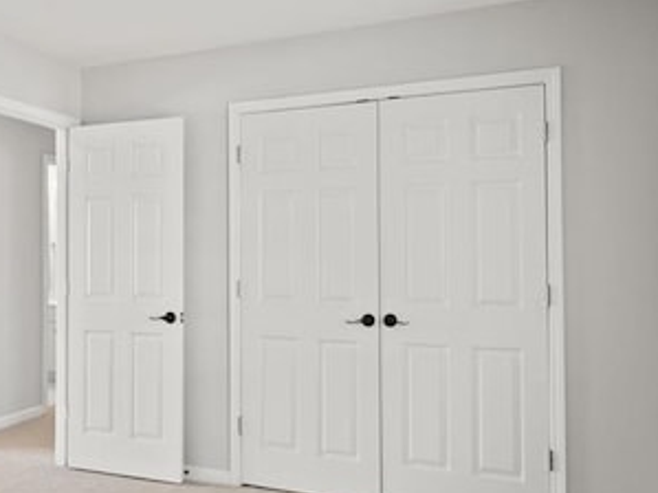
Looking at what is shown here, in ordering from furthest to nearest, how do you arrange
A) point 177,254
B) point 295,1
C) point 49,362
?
point 49,362
point 177,254
point 295,1

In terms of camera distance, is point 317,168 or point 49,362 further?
point 49,362

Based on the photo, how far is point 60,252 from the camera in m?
4.38

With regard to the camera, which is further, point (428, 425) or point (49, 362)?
point (49, 362)

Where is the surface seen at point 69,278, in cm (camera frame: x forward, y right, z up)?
(435, -160, -19)

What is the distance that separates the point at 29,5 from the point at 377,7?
65.6 inches

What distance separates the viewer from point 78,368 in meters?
4.29

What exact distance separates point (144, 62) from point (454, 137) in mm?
1892

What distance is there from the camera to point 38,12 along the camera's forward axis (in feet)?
11.3

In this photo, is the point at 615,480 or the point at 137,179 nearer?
the point at 615,480

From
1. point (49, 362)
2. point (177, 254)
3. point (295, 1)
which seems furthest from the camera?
point (49, 362)

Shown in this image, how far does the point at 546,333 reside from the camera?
363 centimetres

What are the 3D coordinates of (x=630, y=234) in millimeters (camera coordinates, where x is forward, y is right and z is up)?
(3560, 1321, 49)

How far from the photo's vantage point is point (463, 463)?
12.2 feet

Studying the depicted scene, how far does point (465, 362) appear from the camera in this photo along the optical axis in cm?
373

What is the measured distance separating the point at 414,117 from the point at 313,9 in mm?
732

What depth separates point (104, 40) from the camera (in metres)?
3.95

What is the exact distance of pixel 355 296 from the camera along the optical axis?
3.91 meters

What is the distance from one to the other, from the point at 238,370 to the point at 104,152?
152 centimetres

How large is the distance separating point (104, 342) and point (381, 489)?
1787 mm

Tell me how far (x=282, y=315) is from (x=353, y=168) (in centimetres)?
88

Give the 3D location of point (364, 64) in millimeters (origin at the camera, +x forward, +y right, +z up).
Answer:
(3958, 164, 944)

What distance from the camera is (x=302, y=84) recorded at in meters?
4.06
